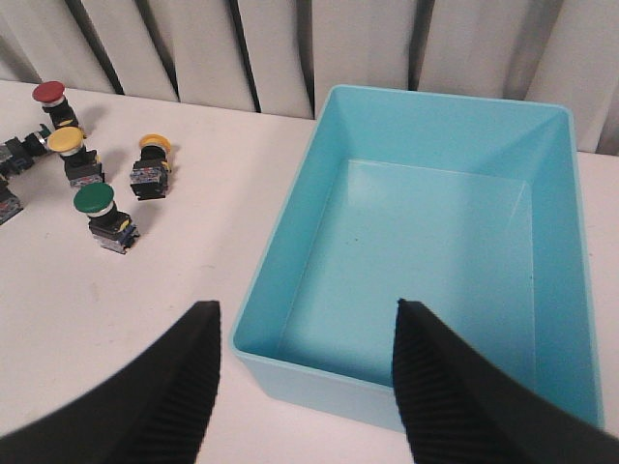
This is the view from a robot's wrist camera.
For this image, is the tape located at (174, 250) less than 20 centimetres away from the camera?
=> Not in the image
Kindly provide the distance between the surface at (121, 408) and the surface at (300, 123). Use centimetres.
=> 60.0
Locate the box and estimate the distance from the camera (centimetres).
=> (289, 204), 41.4 centimetres
